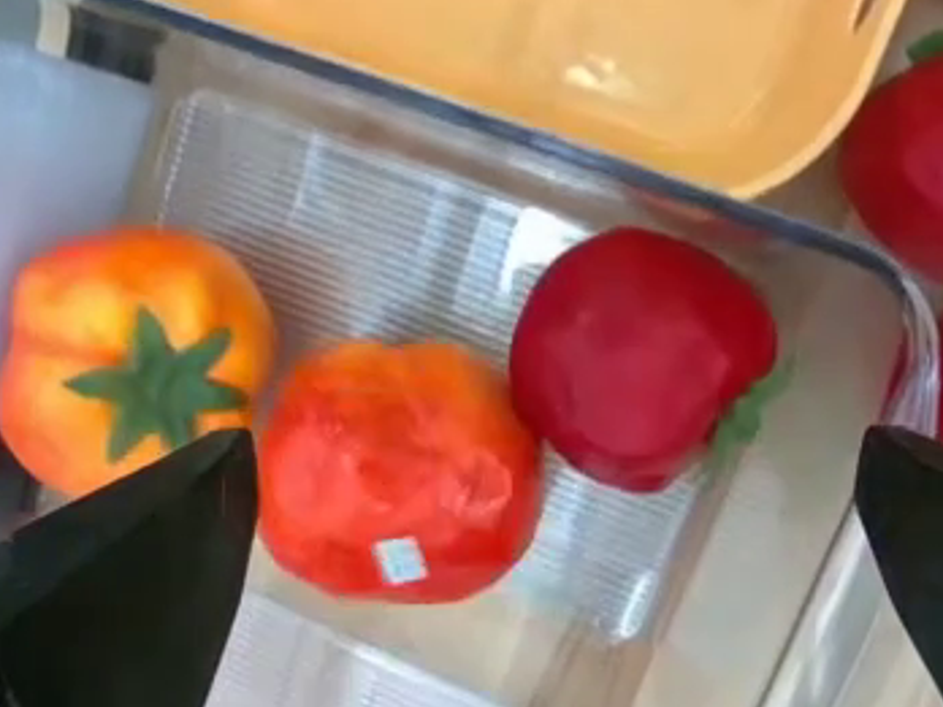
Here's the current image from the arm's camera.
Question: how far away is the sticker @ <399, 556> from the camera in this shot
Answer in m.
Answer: I'd say 0.22 m.

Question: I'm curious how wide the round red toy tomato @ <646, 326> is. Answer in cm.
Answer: Roughly 6 cm.

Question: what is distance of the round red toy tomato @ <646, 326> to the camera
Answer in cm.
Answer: 20 cm from the camera.

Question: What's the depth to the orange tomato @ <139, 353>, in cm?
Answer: It's about 23 cm away.

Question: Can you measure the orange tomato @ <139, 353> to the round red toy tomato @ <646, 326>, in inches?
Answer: The distance is about 5 in.

